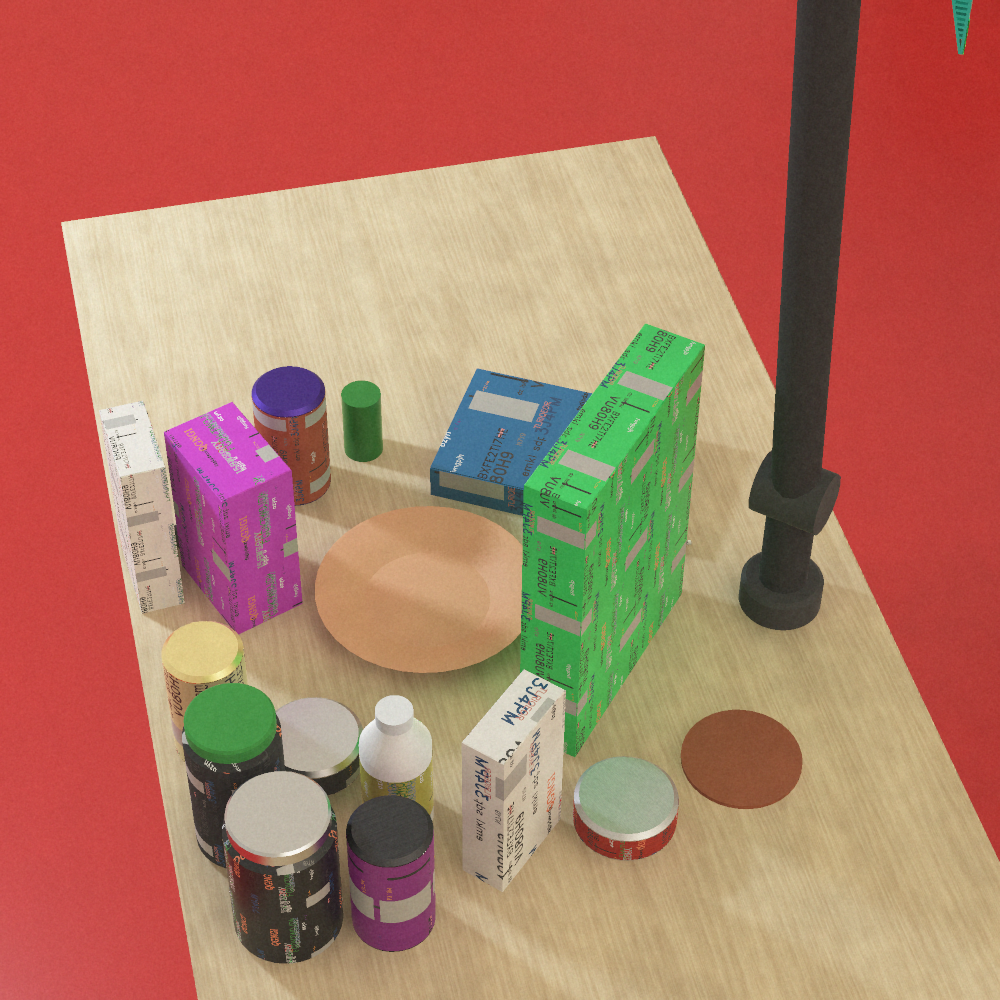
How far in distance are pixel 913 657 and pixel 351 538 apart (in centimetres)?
106.7

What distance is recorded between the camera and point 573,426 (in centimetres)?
178.7

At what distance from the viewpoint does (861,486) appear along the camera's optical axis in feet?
10.253

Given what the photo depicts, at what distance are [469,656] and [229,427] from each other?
0.284 m

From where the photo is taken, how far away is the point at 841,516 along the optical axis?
3.086 meters

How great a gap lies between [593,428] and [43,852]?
1.192 m

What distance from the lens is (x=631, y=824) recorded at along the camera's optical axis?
185.2 centimetres

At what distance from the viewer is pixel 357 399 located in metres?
2.140

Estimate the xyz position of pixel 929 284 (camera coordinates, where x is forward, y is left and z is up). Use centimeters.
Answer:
(341.6, -63.3, 31.8)

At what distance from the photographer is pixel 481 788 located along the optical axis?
176.8cm

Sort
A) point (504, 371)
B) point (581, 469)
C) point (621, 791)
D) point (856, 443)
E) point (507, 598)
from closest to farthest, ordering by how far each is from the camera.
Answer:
point (581, 469) < point (621, 791) < point (507, 598) < point (504, 371) < point (856, 443)

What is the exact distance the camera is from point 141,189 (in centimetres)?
355.8

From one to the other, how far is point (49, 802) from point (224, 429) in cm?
93.6

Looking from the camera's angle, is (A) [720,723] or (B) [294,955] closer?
(B) [294,955]

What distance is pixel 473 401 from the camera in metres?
2.191

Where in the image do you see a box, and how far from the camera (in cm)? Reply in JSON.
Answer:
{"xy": [234, 517], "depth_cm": 193.3}

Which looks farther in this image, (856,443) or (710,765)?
(856,443)

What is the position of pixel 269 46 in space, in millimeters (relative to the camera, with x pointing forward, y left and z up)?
(3822, 380, 748)
